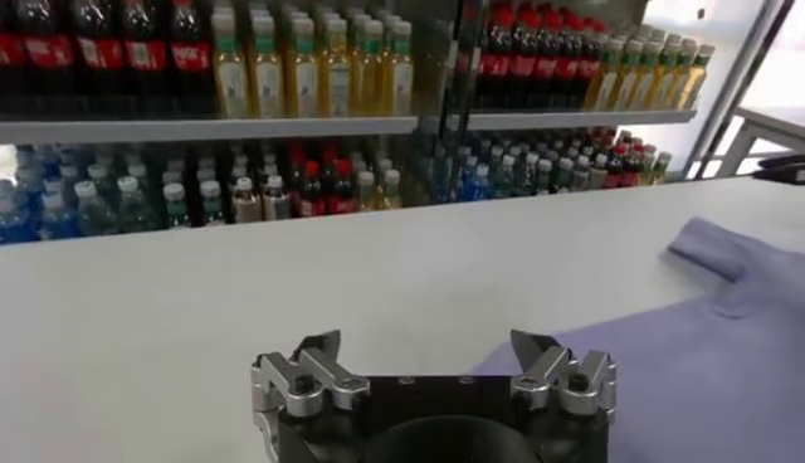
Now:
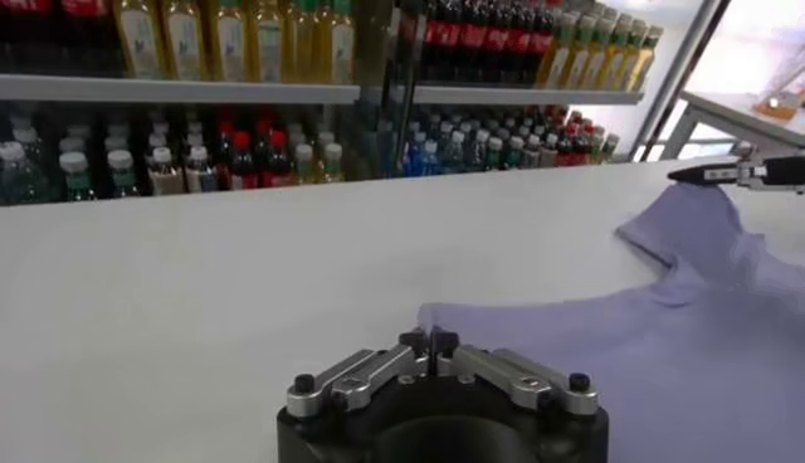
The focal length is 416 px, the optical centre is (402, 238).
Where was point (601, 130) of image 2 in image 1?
[652, 148]
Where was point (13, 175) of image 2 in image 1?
[127, 204]
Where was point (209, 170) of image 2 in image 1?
[283, 196]
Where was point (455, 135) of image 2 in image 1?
[506, 158]
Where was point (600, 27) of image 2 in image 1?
[648, 49]
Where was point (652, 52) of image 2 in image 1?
[703, 70]
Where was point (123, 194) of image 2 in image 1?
[211, 219]
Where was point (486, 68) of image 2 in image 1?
[535, 95]
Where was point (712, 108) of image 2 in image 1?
[771, 123]
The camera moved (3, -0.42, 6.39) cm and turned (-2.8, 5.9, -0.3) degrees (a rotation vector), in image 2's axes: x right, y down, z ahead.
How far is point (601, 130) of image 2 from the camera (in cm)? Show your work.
In image 1: (652, 148)
Lens distortion: small
Without the rotation = (652, 148) rotated by (2.8, -5.9, 0.3) degrees = (600, 133)
Shift in y = 133 - 130 = 3 px, too small to triangulate
Depth ~ 141.6 cm
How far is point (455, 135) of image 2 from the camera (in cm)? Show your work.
In image 1: (506, 158)
Lens distortion: small
Without the rotation = (506, 158) rotated by (2.8, -5.9, 0.3) degrees = (463, 139)
Shift in x = 463 - 455 = 8 px, too small to triangulate
Depth ~ 111.6 cm
